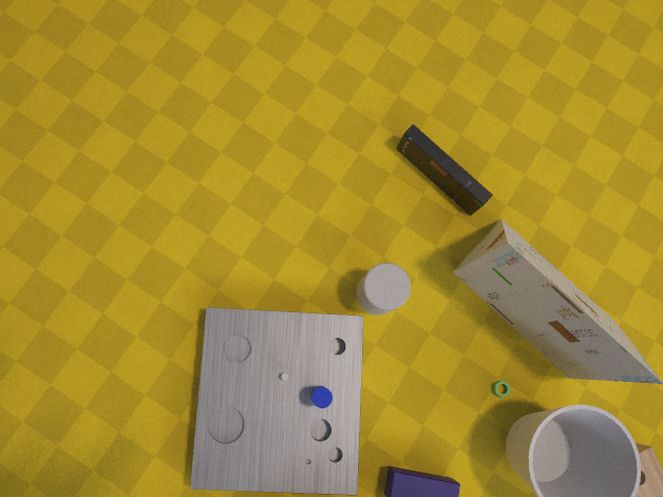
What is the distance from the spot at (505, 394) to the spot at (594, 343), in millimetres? 113
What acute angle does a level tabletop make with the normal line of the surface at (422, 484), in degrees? 90
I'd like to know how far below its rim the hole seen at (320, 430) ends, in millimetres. 11
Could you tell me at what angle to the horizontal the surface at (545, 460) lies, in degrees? 0
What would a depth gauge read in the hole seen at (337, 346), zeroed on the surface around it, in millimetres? 15
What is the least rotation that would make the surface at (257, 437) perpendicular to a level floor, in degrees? 90
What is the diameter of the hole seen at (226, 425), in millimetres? 30
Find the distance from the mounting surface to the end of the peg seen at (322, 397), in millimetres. 29
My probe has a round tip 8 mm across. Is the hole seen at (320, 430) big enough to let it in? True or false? true
